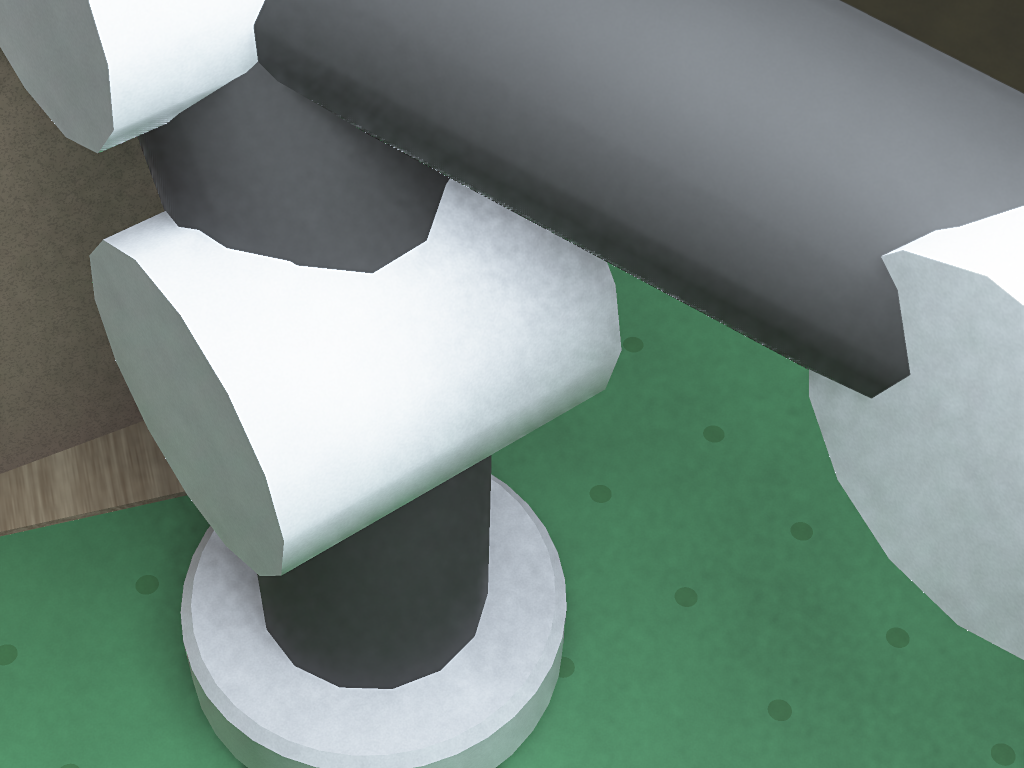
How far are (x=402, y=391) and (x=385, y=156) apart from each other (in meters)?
0.059

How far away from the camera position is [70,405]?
2.091 feet

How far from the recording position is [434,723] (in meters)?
0.548

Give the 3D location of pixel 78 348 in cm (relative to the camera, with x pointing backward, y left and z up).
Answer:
(-61.8, 15.9, 1.3)

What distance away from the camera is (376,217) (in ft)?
1.377

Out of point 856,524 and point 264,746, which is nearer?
point 264,746

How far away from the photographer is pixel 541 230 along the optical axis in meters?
0.441

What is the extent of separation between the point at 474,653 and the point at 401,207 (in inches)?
7.72

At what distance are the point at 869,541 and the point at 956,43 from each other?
1.406m

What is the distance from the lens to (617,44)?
1.173 feet

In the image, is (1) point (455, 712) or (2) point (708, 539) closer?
(1) point (455, 712)

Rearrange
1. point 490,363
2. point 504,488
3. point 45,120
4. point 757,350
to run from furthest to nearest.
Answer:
1. point 757,350
2. point 504,488
3. point 45,120
4. point 490,363

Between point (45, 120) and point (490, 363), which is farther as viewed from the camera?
point (45, 120)

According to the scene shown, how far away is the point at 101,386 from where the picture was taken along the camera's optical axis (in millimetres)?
638

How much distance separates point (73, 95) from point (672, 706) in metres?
0.313

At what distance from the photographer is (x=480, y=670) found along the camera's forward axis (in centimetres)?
56.1

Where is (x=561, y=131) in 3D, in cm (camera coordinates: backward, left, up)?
(-36.5, -1.1, 5.5)

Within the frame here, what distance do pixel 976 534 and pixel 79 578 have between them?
0.364 meters

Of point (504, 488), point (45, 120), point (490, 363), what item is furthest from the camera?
point (504, 488)

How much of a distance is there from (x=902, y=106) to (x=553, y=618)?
26.9cm

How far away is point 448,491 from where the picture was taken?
0.487 metres

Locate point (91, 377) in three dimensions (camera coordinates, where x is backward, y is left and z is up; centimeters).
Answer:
(-63.2, 15.8, 0.2)

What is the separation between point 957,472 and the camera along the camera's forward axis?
0.366m
